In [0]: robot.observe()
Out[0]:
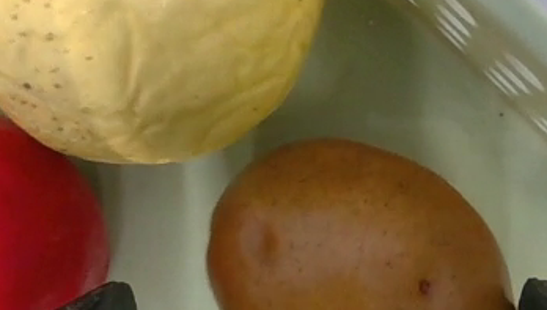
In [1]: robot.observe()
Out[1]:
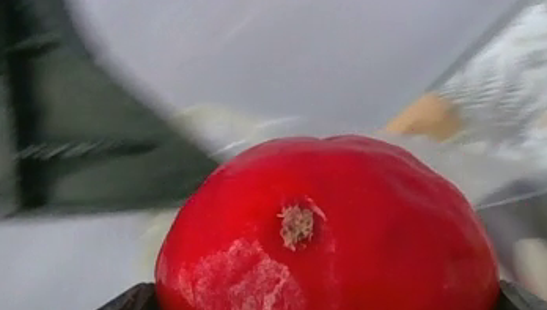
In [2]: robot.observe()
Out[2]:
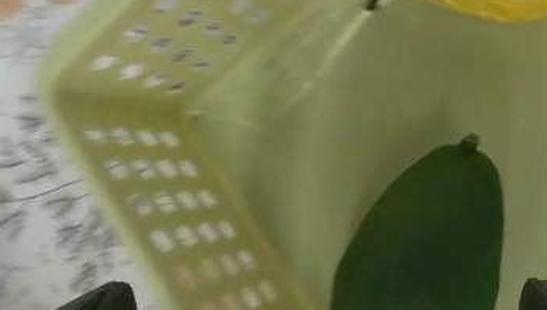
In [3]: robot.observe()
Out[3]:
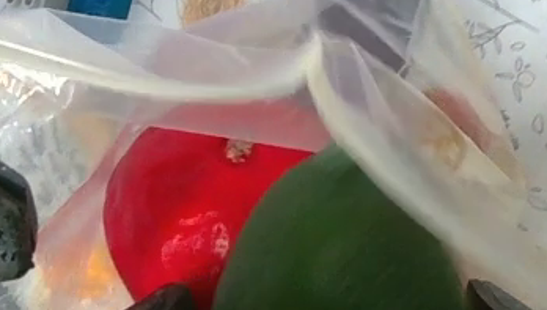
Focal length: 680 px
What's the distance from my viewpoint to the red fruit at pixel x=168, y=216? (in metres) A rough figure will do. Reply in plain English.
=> That's 0.15 metres.
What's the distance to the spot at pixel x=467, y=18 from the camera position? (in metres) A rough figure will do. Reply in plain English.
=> Approximately 0.35 metres.
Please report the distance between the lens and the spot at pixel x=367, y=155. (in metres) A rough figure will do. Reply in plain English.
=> The spot at pixel x=367, y=155 sits about 0.12 metres away.
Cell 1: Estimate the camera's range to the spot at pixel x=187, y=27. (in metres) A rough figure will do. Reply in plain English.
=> It's roughly 0.63 metres from the lens.
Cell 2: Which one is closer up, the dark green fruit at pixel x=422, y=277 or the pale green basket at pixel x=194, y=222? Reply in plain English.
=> Looks like the dark green fruit.
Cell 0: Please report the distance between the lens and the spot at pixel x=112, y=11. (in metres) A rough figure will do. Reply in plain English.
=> It's 0.12 metres away.
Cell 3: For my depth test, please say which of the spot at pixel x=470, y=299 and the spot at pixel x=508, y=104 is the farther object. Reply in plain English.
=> The spot at pixel x=508, y=104 is further away.
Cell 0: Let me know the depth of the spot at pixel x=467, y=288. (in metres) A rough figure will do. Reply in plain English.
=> I'd estimate 0.13 metres.
